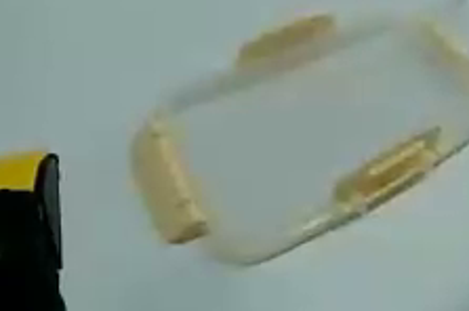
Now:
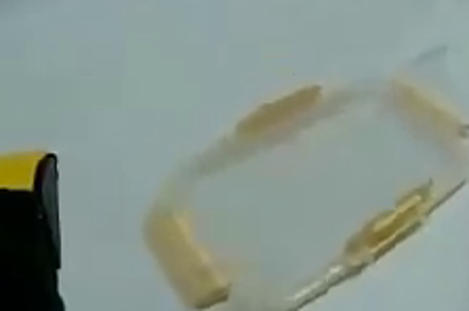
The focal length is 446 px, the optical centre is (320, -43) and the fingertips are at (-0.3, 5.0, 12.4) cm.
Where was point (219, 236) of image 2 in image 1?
[205, 168]
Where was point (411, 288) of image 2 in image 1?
[405, 245]
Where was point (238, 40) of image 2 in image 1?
out of view
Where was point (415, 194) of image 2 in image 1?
[418, 141]
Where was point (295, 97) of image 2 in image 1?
[304, 26]
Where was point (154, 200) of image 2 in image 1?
[142, 124]
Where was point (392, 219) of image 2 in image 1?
[389, 166]
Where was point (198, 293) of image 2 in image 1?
[175, 226]
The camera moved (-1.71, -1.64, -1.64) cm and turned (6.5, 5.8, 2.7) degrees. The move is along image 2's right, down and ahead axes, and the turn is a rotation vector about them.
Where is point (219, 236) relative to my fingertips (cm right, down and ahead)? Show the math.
Same point in image 1: (205, 168)
Lens distortion: too large to triangulate
Depth by eye ≈ 19.6 cm
Right of the camera ≈ -5.3 cm
Down from the camera ≈ 14.6 cm
Offset = (right, down, depth) − fingertips = (-5.3, 14.6, 19.6) − (-0.3, 5.0, 12.4) = (-5.0, 9.6, 7.2) cm
Between the fingers? no
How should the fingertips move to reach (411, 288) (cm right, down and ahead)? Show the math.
Same point in image 1: (405, 245)
Lens distortion: too large to triangulate
Depth by eye ≈ 17.3 cm
Right of the camera ≈ 4.5 cm
Down from the camera ≈ 16.5 cm
Offset = (right, down, depth) − fingertips = (4.5, 16.5, 17.3) − (-0.3, 5.0, 12.4) = (4.8, 11.5, 4.9) cm
Between the fingers? no
